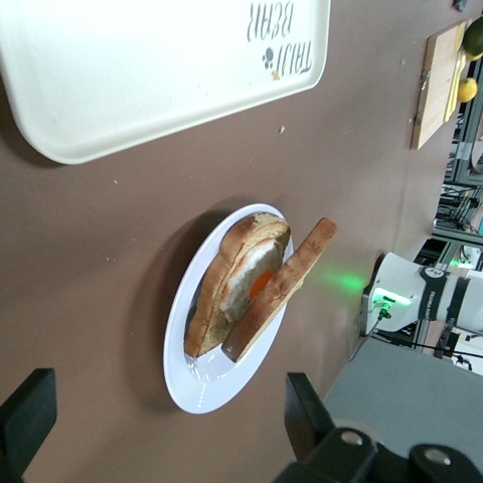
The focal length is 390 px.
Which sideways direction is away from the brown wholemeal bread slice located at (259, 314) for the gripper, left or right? left
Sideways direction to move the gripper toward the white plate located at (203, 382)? right
